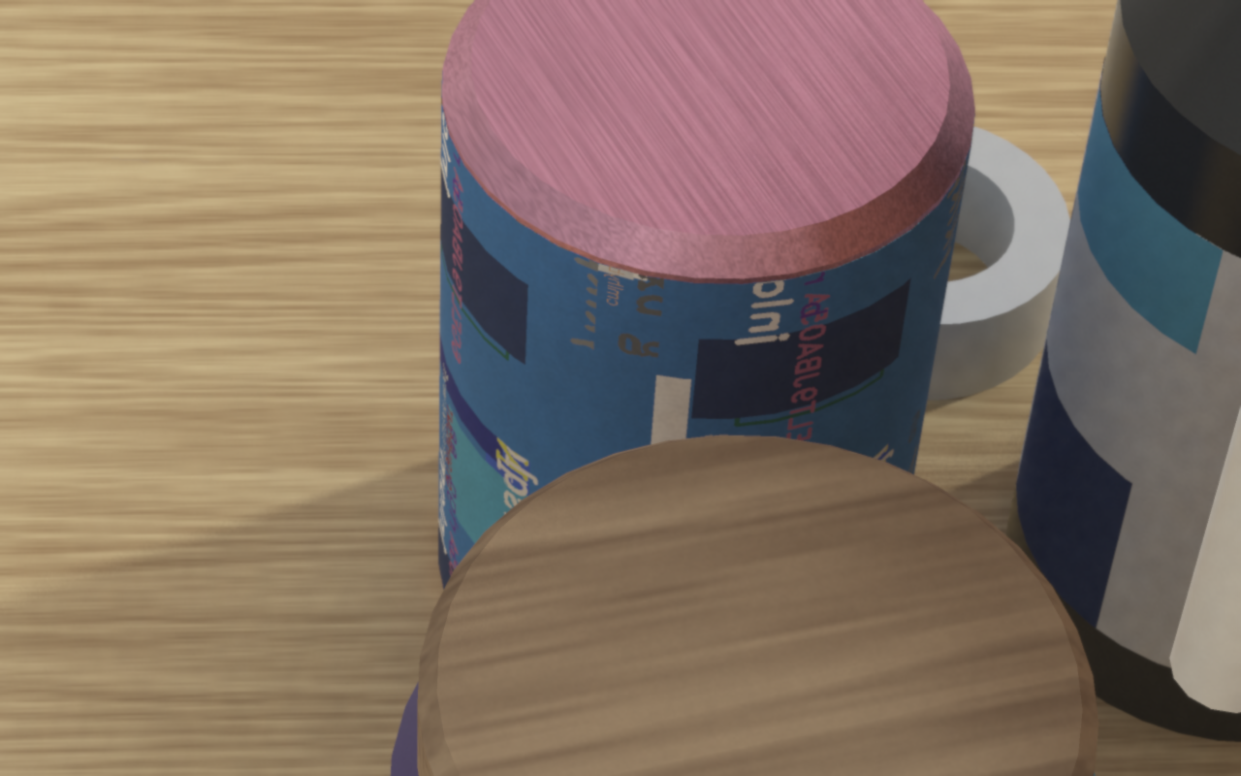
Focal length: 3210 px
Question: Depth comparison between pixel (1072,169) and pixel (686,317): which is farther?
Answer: pixel (1072,169)

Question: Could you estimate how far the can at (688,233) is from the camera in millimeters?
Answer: 419 millimeters

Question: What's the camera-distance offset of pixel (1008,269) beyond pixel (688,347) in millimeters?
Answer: 117 millimeters

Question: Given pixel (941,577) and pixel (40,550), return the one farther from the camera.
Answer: pixel (40,550)

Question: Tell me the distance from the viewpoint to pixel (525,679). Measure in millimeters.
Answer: 331 millimeters

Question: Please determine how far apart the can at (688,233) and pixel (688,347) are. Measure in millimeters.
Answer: 18 millimeters

